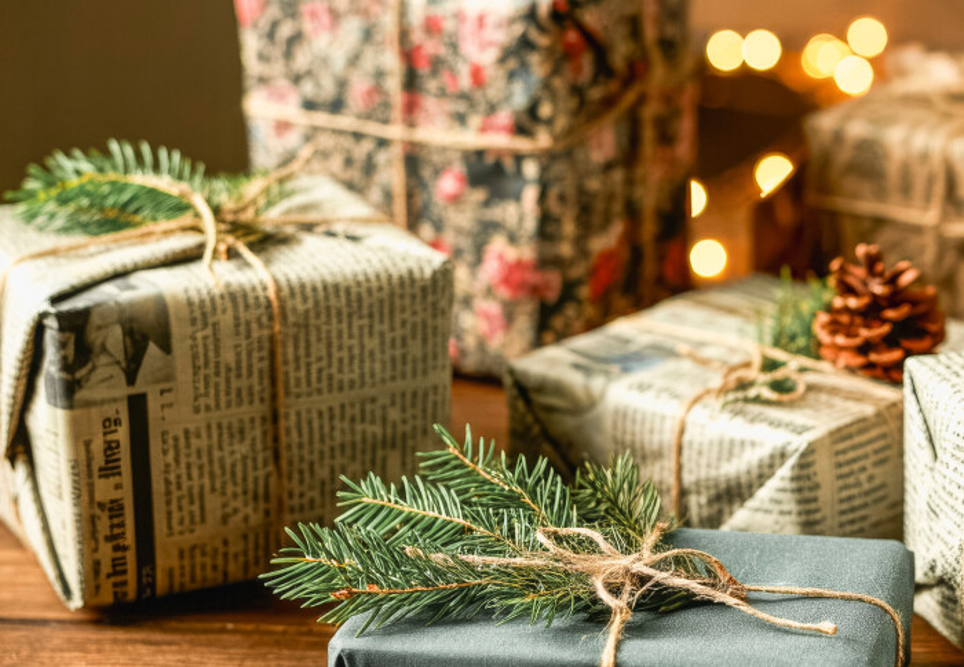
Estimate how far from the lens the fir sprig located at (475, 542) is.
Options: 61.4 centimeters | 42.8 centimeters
61.4 centimeters
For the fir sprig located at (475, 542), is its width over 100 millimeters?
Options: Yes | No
No
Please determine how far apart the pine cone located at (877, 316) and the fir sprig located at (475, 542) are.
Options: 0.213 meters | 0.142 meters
0.213 meters
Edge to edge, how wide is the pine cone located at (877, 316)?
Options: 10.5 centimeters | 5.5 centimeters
5.5 centimeters
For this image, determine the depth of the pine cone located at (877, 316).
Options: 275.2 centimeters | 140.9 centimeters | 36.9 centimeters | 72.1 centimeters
72.1 centimeters
